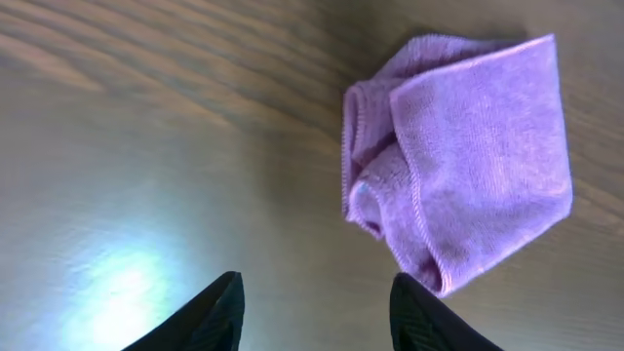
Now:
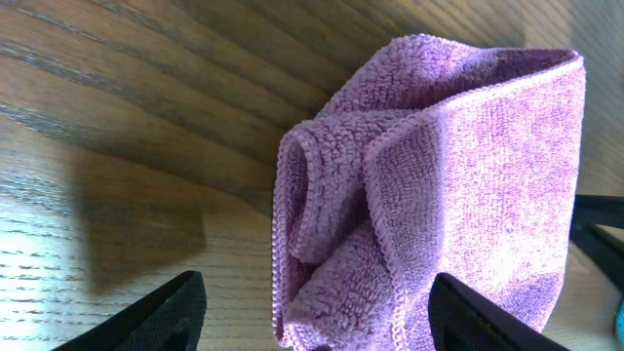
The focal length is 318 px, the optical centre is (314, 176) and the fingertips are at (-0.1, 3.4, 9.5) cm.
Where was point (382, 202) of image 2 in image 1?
[401, 123]
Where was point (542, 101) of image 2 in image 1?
[512, 66]
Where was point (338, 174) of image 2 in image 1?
[374, 106]
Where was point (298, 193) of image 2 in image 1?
[354, 118]
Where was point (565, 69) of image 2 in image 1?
[529, 44]
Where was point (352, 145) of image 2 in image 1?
[382, 92]
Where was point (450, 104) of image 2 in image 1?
[443, 70]
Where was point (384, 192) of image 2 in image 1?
[401, 118]
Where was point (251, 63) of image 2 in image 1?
[329, 60]
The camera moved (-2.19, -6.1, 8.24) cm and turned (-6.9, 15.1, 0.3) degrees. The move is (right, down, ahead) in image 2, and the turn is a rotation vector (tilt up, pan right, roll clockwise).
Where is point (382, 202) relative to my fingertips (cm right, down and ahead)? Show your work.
Same point in image 1: (401, 123)
Lens distortion: small
Corrected for the turn = (401, 123) rotated by (6.9, -15.1, -0.3) degrees = (316, 85)
Shift in y = 85 - 202 = -117 px
Pixels from centre = 85 - 176 = -91 px
Depth = (focal length × move down - pixels from centre × move ahead) / shift = (318 × (-6.1) - (-91) × 8.24) / (-117) = (-1939.8 - (-749.84)) / (-117) = -1189.96 / (-117) = 10.2 cm
Right of the camera = (x - centre x) × depth / focal length = (382 - 314) × 10.2 / 318 = 2.2 cm
Down from the camera = (y - centre y) × depth / focal length = (202 - 176) × 10.2 / 318 = 0.8 cm
Offset = (right, down, depth) - fingertips = (2.2, 0.8, 10.2) - (-0.1, 3.4, 9.5) = (2.3, -2.6, 0.7) cm
Between the fingers? no
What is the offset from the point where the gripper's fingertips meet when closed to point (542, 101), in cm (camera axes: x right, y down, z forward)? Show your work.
Same point in image 1: (512, 66)
Lens distortion: small
Corrected for the turn = (512, 66) rotated by (6.9, -15.1, -0.3) degrees = (416, 36)
Shift in x = 416 - 542 = -126 px
Pixels from centre = 416 - 314 = 102 px
Depth = (focal length × move right - pixels from centre × move ahead) / shift = (318 × (-2.19) - 102 × 8.24) / (-126) = (-696.42 - 840.48) / (-126) = -1536.9 / (-126) = 12.2 cm
Right of the camera ≈ 8.9 cm
Down from the camera ≈ -2.9 cm
Offset = (right, down, depth) - fingertips = (8.9, -2.9, 12.2) - (-0.1, 3.4, 9.5) = (9.0, -6.3, 2.7) cm
Between the fingers? no
